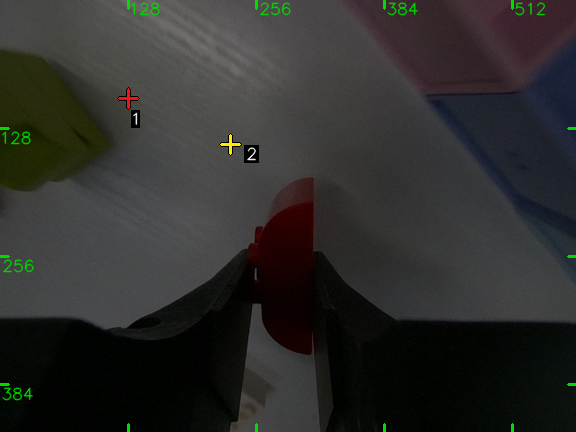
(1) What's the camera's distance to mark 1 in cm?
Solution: around 16cm
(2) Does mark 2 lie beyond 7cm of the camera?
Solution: yes
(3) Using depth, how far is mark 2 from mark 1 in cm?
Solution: around 5cm
